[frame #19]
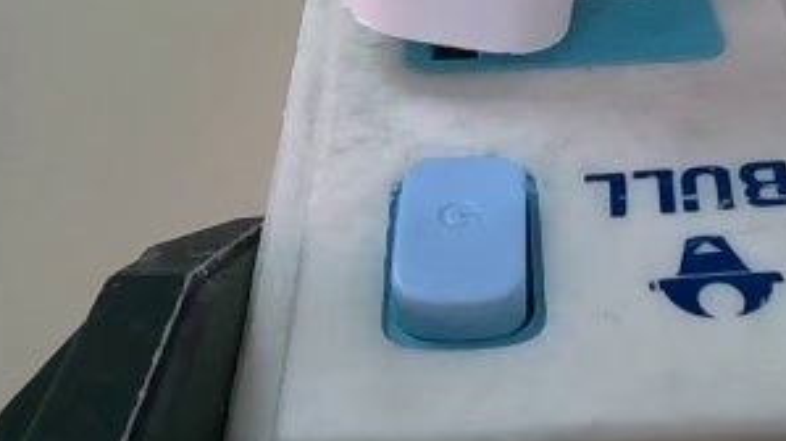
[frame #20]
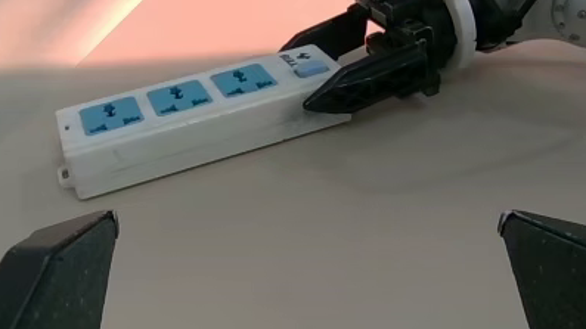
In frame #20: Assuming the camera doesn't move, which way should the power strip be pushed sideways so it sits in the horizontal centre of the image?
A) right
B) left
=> A
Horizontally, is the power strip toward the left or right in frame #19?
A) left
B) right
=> B
